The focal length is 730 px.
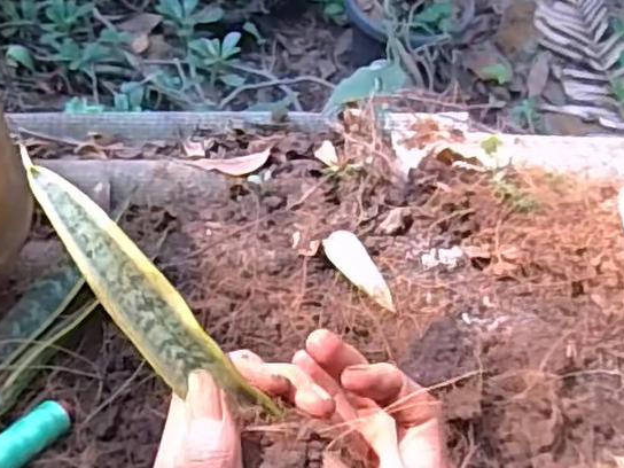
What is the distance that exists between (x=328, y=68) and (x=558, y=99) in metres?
0.644

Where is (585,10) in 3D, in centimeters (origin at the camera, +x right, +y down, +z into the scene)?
(80.5, -65.7, 218.1)

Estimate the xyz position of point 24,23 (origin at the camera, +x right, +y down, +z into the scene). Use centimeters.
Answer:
(-74.0, -54.2, 186.5)

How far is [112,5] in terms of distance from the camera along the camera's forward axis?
6.745ft

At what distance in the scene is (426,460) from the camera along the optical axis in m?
0.277

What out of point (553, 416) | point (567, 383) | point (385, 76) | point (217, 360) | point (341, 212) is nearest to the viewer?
point (217, 360)

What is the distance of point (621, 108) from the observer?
203.0cm

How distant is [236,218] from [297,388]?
241 millimetres

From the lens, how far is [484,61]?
210.9 centimetres

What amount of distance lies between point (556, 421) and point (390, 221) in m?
0.169

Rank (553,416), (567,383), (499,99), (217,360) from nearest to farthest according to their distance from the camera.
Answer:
(217,360), (553,416), (567,383), (499,99)

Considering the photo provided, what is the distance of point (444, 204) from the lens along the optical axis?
1.617ft

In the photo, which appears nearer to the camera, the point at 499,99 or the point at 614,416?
the point at 614,416

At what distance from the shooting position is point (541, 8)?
2183mm

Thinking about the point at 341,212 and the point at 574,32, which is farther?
the point at 574,32

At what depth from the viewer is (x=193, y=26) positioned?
5.927 feet

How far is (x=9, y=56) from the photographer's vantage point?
175.0 centimetres

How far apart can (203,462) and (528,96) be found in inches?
78.00

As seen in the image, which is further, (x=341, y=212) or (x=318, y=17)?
(x=318, y=17)

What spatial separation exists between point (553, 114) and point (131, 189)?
64.93 inches

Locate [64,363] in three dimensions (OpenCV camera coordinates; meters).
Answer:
(-0.143, 0.075, 0.420)

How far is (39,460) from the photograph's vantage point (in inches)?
15.12

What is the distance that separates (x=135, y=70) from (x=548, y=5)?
4.023ft
